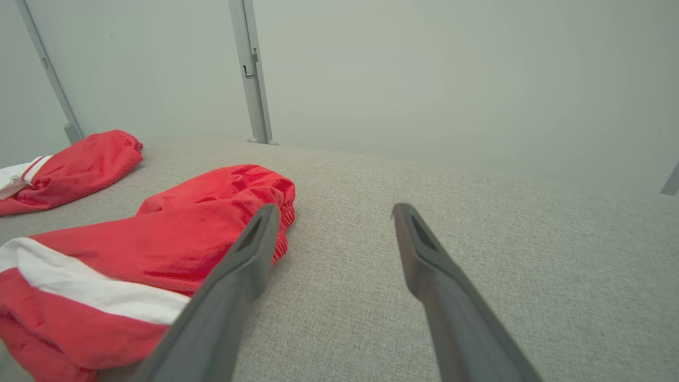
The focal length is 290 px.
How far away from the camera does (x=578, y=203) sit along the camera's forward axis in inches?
12.90

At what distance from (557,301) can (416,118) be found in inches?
20.52

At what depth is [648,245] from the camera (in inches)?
10.46

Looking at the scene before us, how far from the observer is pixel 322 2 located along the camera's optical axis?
62.1cm

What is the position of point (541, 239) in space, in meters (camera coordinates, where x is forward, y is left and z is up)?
(0.271, -0.182, -0.044)

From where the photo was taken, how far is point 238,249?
3.31 inches

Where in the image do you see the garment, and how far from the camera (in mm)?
(154, 244), 190 mm

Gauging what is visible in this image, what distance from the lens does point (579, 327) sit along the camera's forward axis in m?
0.196

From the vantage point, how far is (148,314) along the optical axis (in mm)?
163

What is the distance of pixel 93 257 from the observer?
0.185 meters

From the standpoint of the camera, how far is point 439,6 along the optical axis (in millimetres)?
555

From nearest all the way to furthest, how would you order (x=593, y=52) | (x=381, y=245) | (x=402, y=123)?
1. (x=381, y=245)
2. (x=593, y=52)
3. (x=402, y=123)

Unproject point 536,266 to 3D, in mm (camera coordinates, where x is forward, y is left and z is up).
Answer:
(242, -159, -61)

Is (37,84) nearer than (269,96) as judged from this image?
No

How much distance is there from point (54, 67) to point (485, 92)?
56.90 inches

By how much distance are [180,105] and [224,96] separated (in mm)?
186

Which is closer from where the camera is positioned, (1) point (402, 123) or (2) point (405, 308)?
(2) point (405, 308)

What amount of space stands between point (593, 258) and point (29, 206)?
0.605 metres
